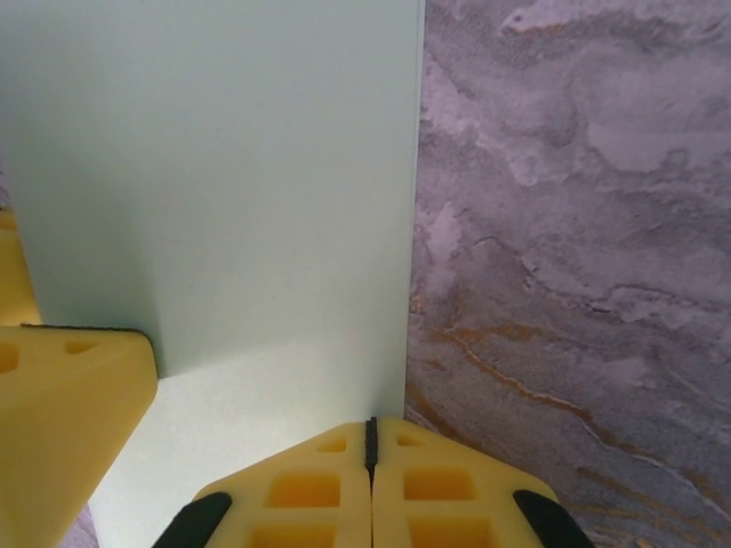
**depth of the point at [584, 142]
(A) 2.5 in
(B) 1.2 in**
A

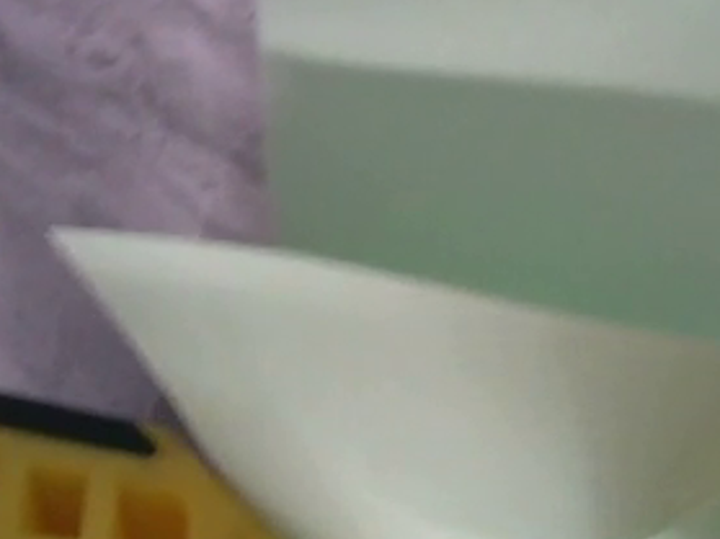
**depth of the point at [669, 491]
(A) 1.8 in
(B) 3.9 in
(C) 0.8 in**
B

